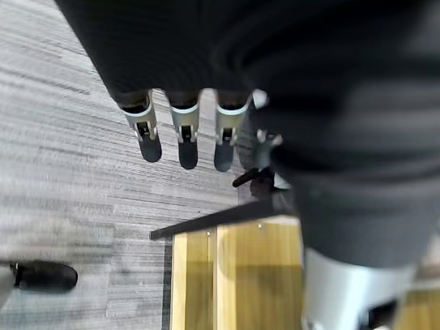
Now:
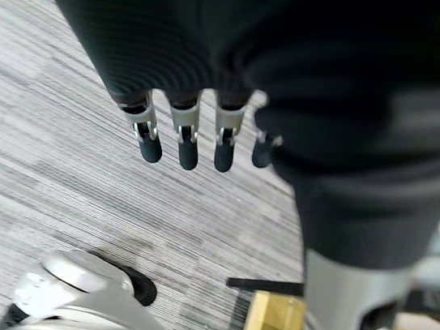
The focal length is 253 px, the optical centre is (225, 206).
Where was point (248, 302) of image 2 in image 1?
[172, 247]
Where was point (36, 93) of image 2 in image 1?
out of view
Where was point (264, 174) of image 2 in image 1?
hidden
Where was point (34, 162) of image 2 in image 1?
out of view
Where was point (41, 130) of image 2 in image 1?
out of view
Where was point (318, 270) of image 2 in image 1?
on the gripper
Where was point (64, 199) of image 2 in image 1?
out of view
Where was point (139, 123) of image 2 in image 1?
on the gripper
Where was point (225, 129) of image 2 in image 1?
moved
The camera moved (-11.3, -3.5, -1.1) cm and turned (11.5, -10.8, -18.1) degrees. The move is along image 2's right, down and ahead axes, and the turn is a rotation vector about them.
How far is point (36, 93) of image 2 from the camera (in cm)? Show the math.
In image 1: out of view, so can't triangulate
Estimated depth ~ 52.5 cm
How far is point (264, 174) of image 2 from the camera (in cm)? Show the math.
In image 1: hidden, so can't triangulate
Estimated depth ~ 70.2 cm
